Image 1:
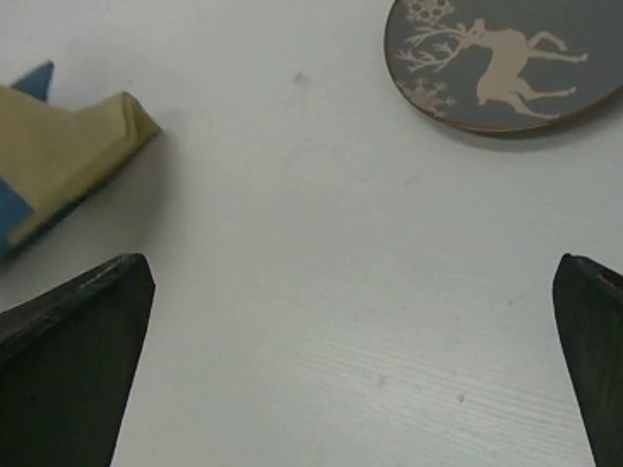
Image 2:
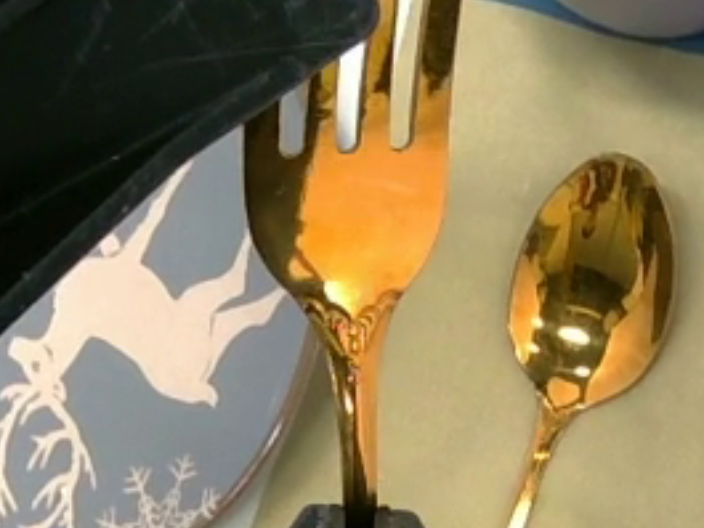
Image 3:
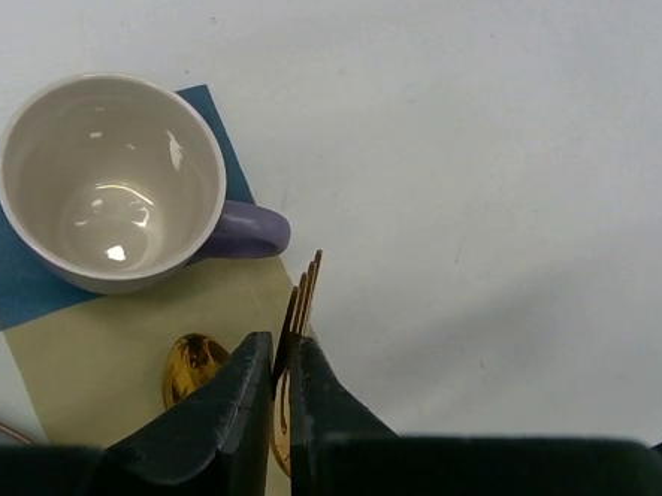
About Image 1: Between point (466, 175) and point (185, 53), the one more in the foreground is point (466, 175).
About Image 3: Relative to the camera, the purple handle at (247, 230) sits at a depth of 24.4 centimeters.
